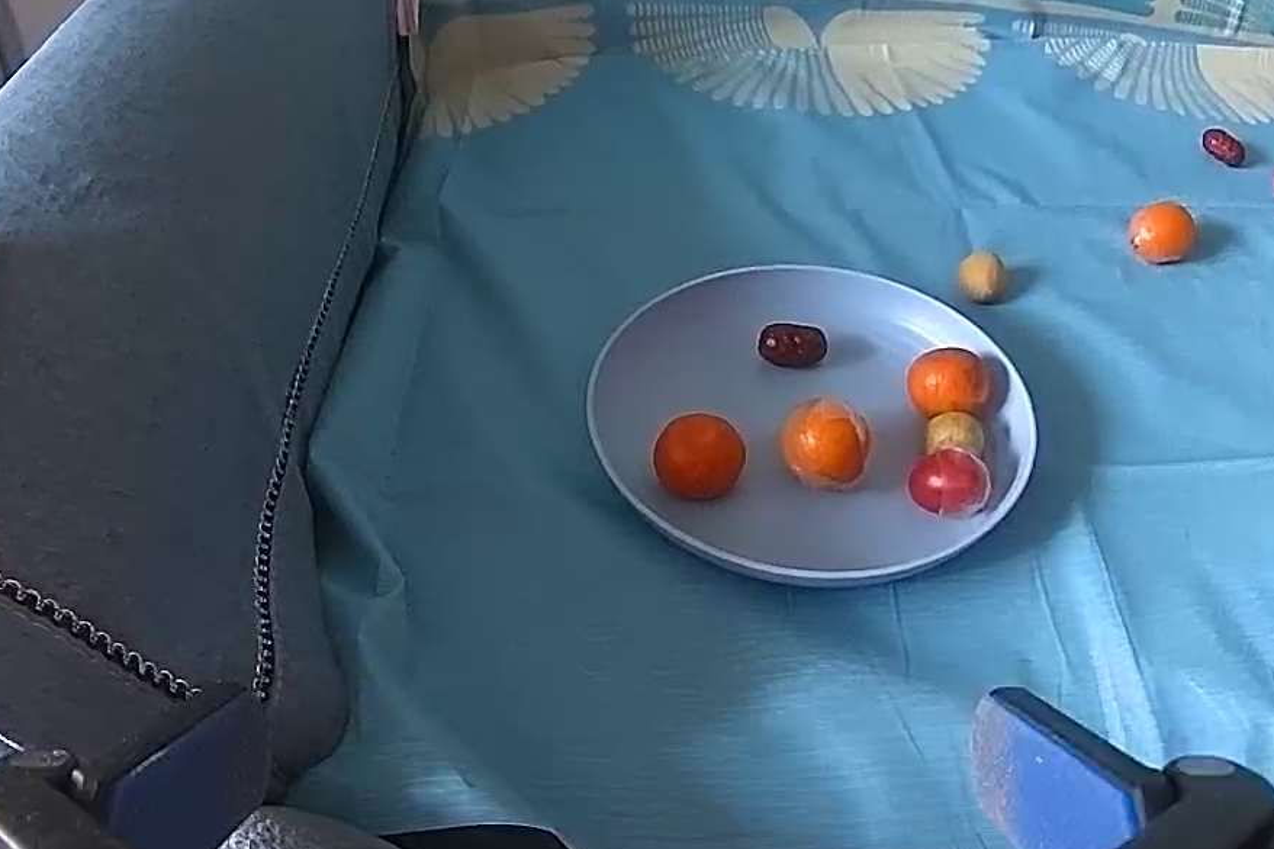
Given that the dark date at <790, 347> won't move, must the yellowish fruit at <984, 275> go left or right to reach it?
Left.
Is the plate at <685, 353> found to the left or right of the yellowish fruit at <984, 275> in this wrist-cam image?
Left.
For grasp planning: is the width of the plate at <685, 353> less than 44cm? True or false?
True.
